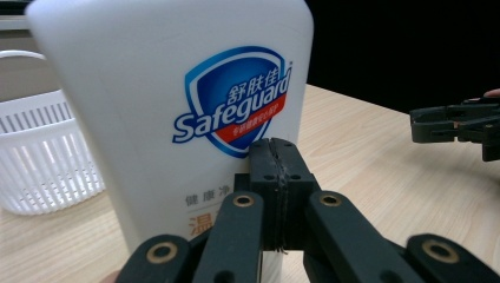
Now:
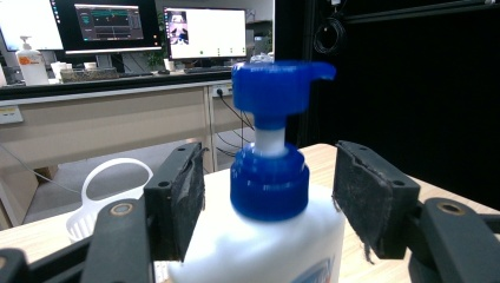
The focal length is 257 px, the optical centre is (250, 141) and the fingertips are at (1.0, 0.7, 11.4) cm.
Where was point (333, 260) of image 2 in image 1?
[289, 66]
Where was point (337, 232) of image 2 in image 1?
[303, 30]
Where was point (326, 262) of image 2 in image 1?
[277, 58]
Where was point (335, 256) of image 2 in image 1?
[293, 65]
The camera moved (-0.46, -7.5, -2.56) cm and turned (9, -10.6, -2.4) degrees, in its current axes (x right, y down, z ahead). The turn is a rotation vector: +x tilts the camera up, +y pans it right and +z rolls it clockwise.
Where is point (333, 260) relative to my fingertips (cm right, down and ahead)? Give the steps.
Same point in image 1: (289, 66)
Lens distortion: small
Corrected for the turn = (289, 66) rotated by (-9, 10.6, 2.4) degrees = (340, 109)
Parallax in y = 109 - 260 = -151 px
Pixels from centre = 109 - 141 = -32 px
Depth = (focal length * move down - pixels from centre * move ahead) / parallax = (257 * (-7.5) - (-32) * (-2.56)) / (-151) = (-1927.5 - 81.92) / (-151) = -2009.42 / (-151) = 13.3 cm
Right of the camera = (x - centre x) * depth / focal length = (333 - 250) * 13.3 / 257 = 4.3 cm
Down from the camera = (y - centre y) * depth / focal length = (260 - 141) * 13.3 / 257 = 6.2 cm
From the fingertips = (right, down, depth) - fingertips = (4.3, 6.2, 13.3) - (1.0, 0.7, 11.4) = (3.3, 5.5, 1.9) cm
Between the fingers? no
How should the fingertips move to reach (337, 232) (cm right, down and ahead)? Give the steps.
Same point in image 1: (303, 30)
Lens distortion: small
Corrected for the turn = (303, 30) rotated by (-9, 10.6, 2.4) degrees = (355, 74)
Parallax in y = 74 - 232 = -158 px
Pixels from centre = 74 - 141 = -67 px
Depth = (focal length * move down - pixels from centre * move ahead) / parallax = (257 * (-7.5) - (-67) * (-2.56)) / (-158) = (-1927.5 - 171.52) / (-158) = -2099.02 / (-158) = 13.3 cm
Right of the camera = (x - centre x) * depth / focal length = (337 - 250) * 13.3 / 257 = 4.5 cm
Down from the camera = (y - centre y) * depth / focal length = (232 - 141) * 13.3 / 257 = 4.7 cm
From the fingertips = (right, down, depth) - fingertips = (4.5, 4.7, 13.3) - (1.0, 0.7, 11.4) = (3.5, 4.0, 1.9) cm
Between the fingers? no
